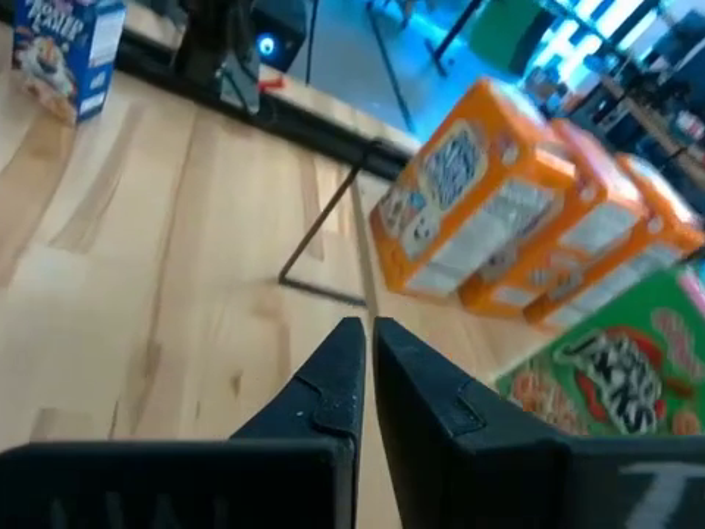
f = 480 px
is the camera less than 11 centimeters away from point (x=420, y=397)
yes
Give me the depth of point (x=316, y=269).
51.0 centimeters, roughly.
Is it point (x=62, y=58) or point (x=616, y=71) that's closer to the camera?
Point (x=62, y=58) is in front.
how far is it point (x=420, y=397) to point (x=316, y=269)
My estimate is 44.4 centimeters.
Need depth of point (x=580, y=306) from the camera.
36.1 centimeters.
